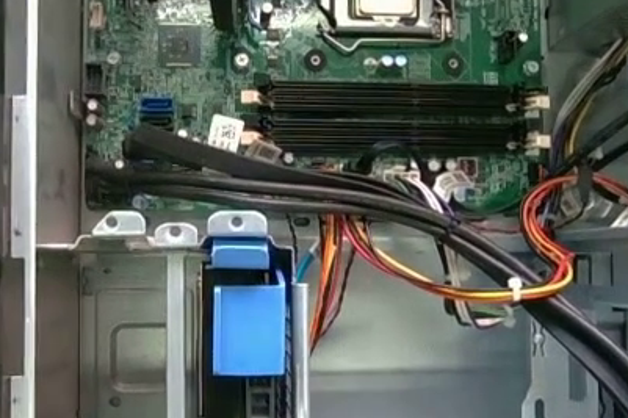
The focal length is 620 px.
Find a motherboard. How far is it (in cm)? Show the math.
Position in the image: (320, 11)
Endpoints: (86, 32), (541, 32)
Size in pixels = 541 - 86 = 455 px
Real size ≈ 24.5 cm
Depth = focal length * real size / size in pixels = 620 * 24.5 / 455 = 33.4 cm
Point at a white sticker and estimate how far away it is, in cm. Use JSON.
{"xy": [226, 129], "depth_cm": 25.5}
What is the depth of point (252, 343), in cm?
18.0
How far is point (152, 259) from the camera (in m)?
0.331
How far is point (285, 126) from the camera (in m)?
0.319
